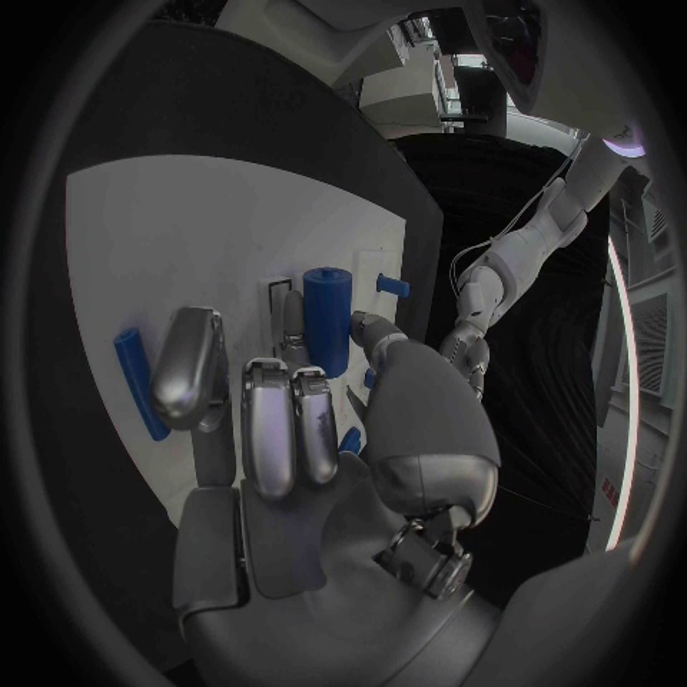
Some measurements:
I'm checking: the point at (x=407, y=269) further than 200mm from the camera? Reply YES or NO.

YES.

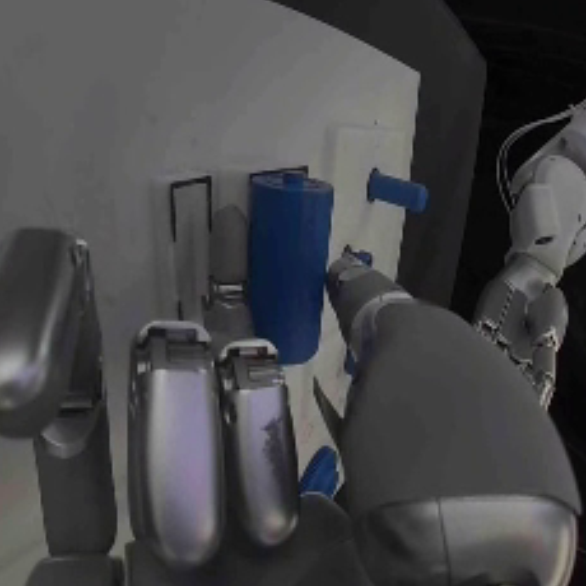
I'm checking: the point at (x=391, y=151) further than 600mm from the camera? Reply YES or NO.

NO.

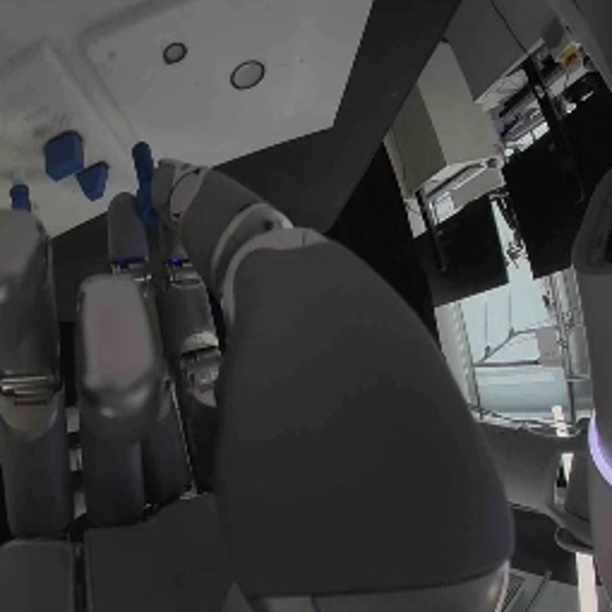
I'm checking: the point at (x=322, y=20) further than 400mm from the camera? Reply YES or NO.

NO.

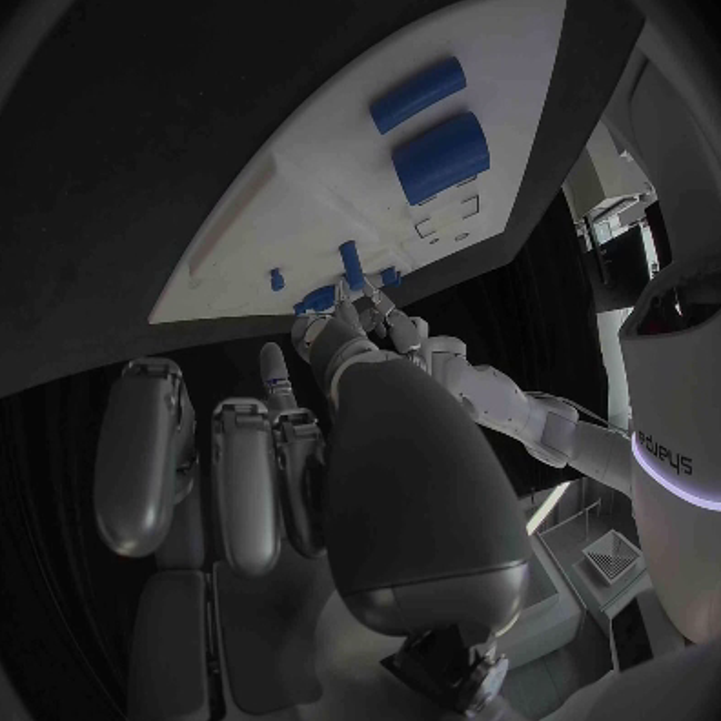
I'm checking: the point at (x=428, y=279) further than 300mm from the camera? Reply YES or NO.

YES.

